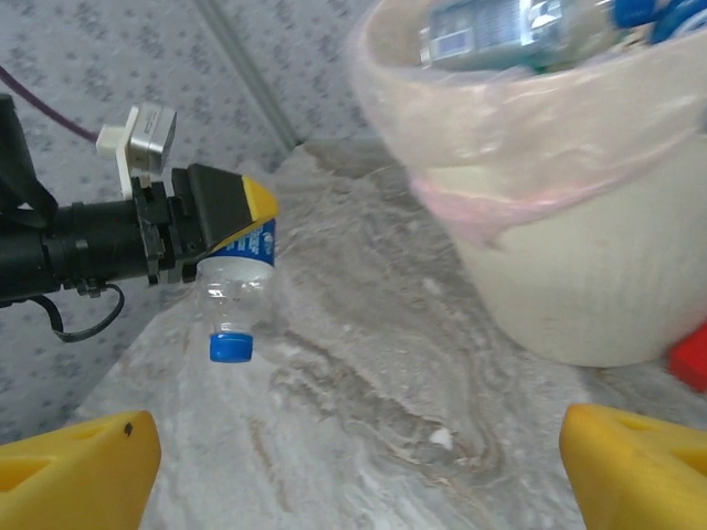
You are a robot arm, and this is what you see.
[request] In this wrist camera shot, should the bottle at [236, 276] be moved to the right or to the left to line up with the gripper?
[reply] right
[request] For the bin at [563, 181] to reach the location of the bottle at [236, 276], what distances along the camera's left/right, up/down and forward/back are needed? Report lengths in centimetres.
[reply] 18.8 centimetres to the left, 4.9 centimetres down, 9.7 centimetres forward
[request] From the camera's view, compared with the bin at [563, 181], is the small red block at [688, 356] right or left?
[reply] right
[request] If the small red block at [688, 356] is your reference, is the bin at [563, 181] up or down in this image?
[reply] up
[request] With the camera as the reference point, is the small red block at [688, 356] farther or closer than the bin at [563, 181]?
[reply] farther
